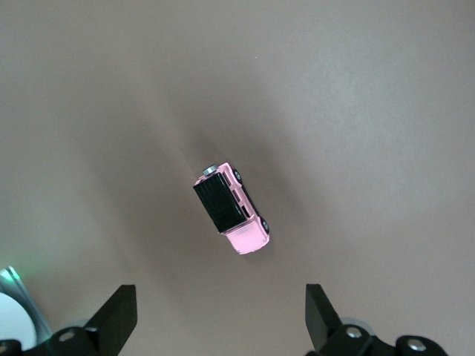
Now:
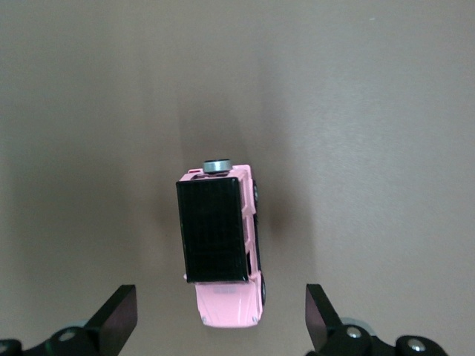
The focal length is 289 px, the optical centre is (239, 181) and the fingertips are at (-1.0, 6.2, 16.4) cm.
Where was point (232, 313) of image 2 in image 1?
[251, 242]
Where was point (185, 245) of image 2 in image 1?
[210, 215]
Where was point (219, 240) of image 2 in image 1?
[224, 205]
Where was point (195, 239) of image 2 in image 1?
[213, 210]
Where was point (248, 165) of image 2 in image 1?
[226, 162]
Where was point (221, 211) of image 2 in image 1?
[219, 191]
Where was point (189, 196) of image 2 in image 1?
[201, 191]
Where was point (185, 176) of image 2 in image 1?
[197, 182]
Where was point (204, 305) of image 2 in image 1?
[235, 244]
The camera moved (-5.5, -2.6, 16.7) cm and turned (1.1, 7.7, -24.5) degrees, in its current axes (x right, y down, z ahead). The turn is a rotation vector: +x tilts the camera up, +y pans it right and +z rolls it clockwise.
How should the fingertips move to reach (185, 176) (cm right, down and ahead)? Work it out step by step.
Match in image 1: (197, 182)
Lens distortion: small, but the parallax is too slight for a reliable depth
Depth by eye ≈ 19.6 cm
Right of the camera = (x − centre x) × depth ÷ focal length = (185 − 239) × 19.6 ÷ 289 = -3.7 cm
Down from the camera = (y − centre y) × depth ÷ focal length = (176 − 181) × 19.6 ÷ 289 = -0.3 cm
Offset = (right, down, depth) − fingertips = (-3.7, -0.3, 19.6) − (-1.0, 6.2, 16.4) = (-2.7, -6.5, 3.2) cm
Between the fingers? no
